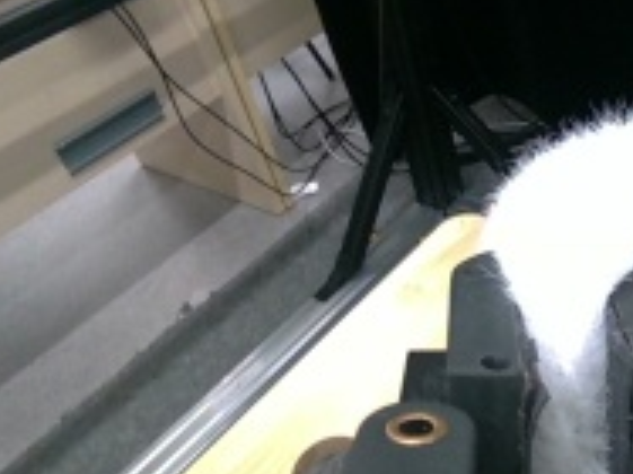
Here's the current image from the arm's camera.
the surface at (279, 272) depth value:
1.6 metres
viewer distance to the surface at (346, 424):
0.5 metres
camera depth of the surface at (424, 343):
0.5 metres
the surface at (492, 86) z-depth:
1.7 metres
the surface at (583, 18) camera range:
1.4 metres
closer one (the surface at (59, 313), the surface at (174, 462)):
the surface at (174, 462)
